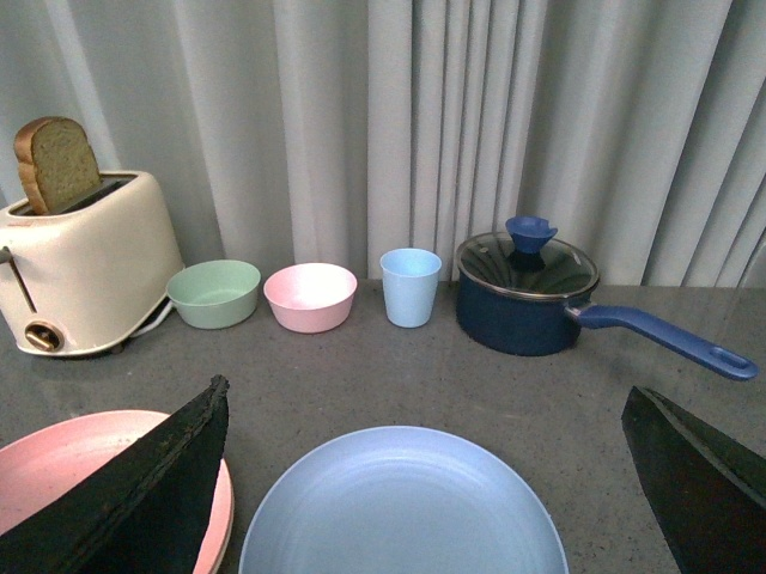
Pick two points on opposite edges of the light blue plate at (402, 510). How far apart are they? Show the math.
Real size ~ 21.2 cm
Edges: (262, 499), (539, 499)
Size in pixels = 539 - 262 = 277 px
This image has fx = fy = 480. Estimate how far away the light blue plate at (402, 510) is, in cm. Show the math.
Distance = focal length * real size / size in pixels = 480 * 21.2 / 277 = 36.7 cm
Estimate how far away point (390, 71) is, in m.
0.549
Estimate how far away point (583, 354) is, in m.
0.561
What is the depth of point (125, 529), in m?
0.065
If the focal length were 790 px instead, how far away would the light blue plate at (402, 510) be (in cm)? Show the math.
Distance = focal length * real size / size in pixels = 790 * 21.2 / 277 = 60.5 cm
